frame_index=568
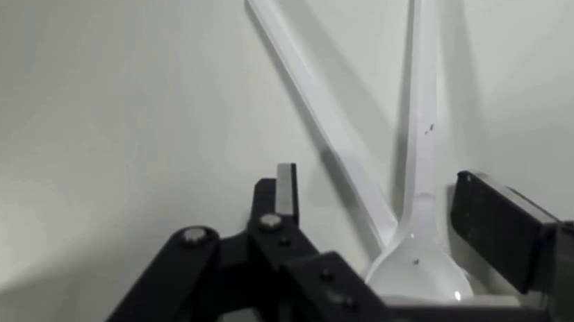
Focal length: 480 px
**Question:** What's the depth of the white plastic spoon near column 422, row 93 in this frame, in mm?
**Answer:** Its depth is about 163 millimetres.

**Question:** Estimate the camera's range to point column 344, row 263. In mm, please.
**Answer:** Roughly 101 millimetres.

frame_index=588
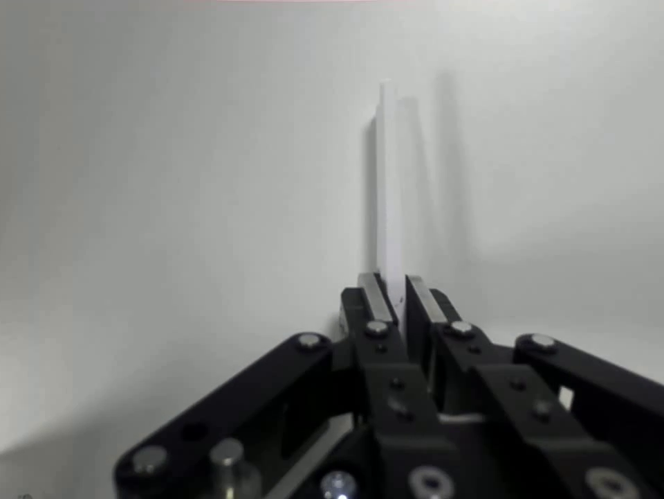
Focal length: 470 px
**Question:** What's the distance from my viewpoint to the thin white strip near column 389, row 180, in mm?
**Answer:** Depth: 167 millimetres.

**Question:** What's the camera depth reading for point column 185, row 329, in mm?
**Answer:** 184 millimetres from the camera.

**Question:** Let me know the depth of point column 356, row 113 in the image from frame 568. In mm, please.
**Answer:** Depth: 168 millimetres.

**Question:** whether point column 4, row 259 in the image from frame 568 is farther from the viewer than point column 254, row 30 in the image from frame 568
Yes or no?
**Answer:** yes

